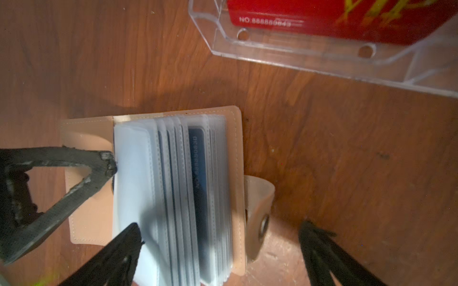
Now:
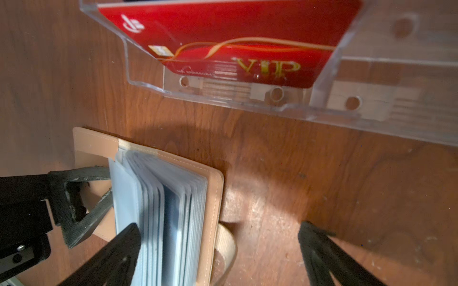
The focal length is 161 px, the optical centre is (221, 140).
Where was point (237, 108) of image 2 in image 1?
[308, 69]
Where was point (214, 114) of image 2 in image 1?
[275, 77]
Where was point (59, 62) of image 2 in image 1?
[85, 12]
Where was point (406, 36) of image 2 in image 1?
out of view
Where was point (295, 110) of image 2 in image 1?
[386, 74]
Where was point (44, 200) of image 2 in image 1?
moved
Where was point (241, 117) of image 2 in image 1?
[311, 82]
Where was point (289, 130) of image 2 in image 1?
[375, 99]
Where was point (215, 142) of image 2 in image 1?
[271, 111]
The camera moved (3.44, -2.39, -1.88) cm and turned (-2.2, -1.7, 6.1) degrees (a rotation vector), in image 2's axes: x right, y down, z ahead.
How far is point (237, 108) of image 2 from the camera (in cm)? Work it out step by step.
In image 1: (308, 69)
Lens distortion: small
Corrected for the turn = (308, 69) rotated by (2.2, 1.7, -6.1) degrees = (307, 51)
Parallax in x = 307 - 237 = 70 px
Pixels from centre = 307 - 221 = 86 px
Depth = (focal length * move right - pixels from centre * move ahead) / parallax = (161 * 3.44 - 86 * (-1.88)) / 70 = (553.84 - (-161.68)) / 70 = 715.52 / 70 = 10.2 cm
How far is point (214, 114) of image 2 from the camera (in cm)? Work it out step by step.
In image 1: (275, 77)
Lens distortion: small
Corrected for the turn = (275, 77) rotated by (2.2, 1.7, -6.1) degrees = (274, 63)
Parallax in x = 274 - 214 = 60 px
Pixels from centre = 274 - 221 = 53 px
Depth = (focal length * move right - pixels from centre * move ahead) / parallax = (161 * 3.44 - 53 * (-1.88)) / 60 = (553.84 - (-99.64)) / 60 = 653.48 / 60 = 10.9 cm
